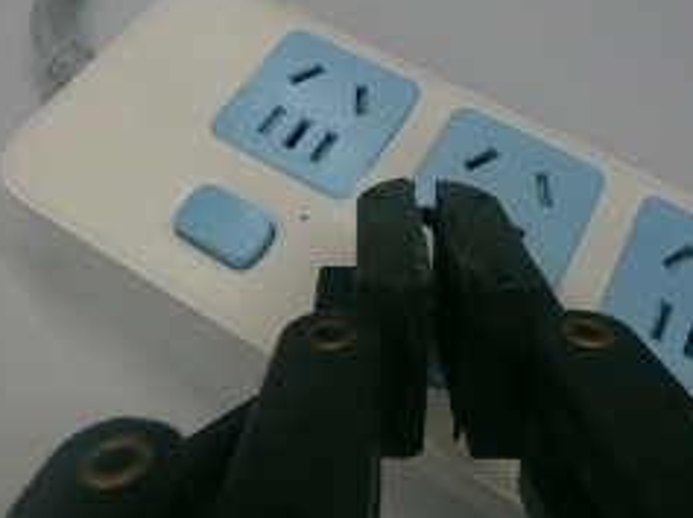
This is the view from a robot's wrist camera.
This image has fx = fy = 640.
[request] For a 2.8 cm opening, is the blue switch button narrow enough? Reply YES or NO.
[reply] YES.
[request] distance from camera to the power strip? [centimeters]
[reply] 12.7 cm.
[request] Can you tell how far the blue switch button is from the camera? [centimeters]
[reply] 11.9 cm.
